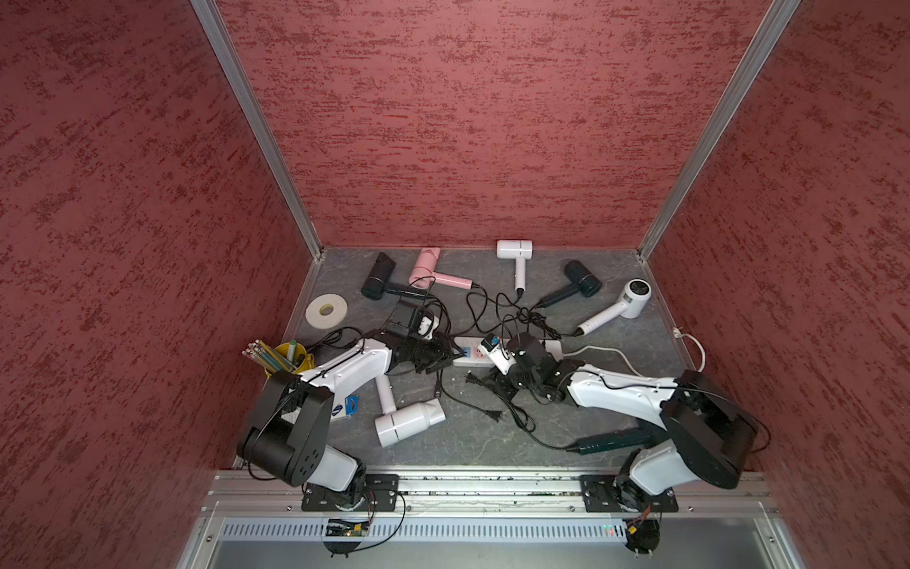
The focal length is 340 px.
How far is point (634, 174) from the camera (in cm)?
103.3
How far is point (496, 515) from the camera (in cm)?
73.4
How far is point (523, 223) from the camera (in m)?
1.174
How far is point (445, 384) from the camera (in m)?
0.917
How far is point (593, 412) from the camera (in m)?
0.878
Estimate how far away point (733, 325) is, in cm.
86.3
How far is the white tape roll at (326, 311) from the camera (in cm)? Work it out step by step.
Physical size ≈ 12.2 cm
Endpoints: (306, 311), (346, 311)
Size in the image = 346 - 306 = 40 px
Distance from the camera = focal length × physical size / size in the image = 340 × 12.2 / 40 = 103.7 cm
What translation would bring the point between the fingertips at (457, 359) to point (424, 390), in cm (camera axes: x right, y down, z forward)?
-8.7, 8.9, 3.0
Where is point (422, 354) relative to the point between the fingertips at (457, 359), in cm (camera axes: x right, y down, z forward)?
-7.7, -3.4, -10.6
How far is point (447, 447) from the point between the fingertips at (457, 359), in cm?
20.6
